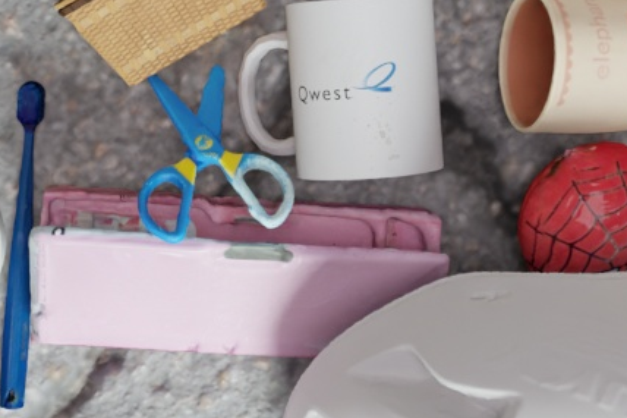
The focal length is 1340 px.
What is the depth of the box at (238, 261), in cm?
75.4
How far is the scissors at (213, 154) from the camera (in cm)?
75.0
